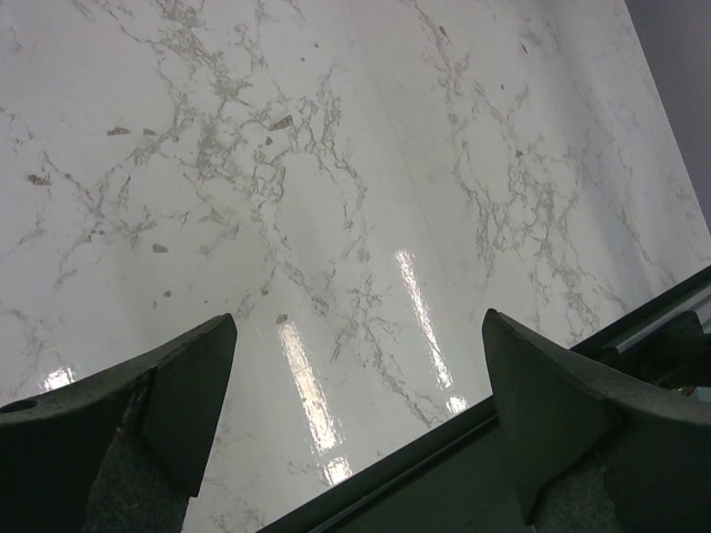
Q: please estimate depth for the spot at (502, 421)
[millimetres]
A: 128 millimetres.
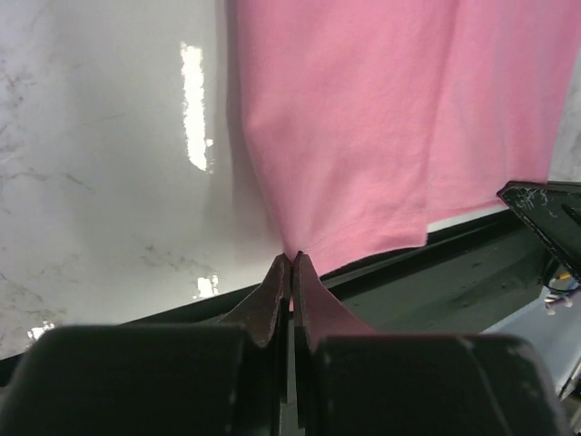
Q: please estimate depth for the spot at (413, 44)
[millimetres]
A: 158 millimetres.
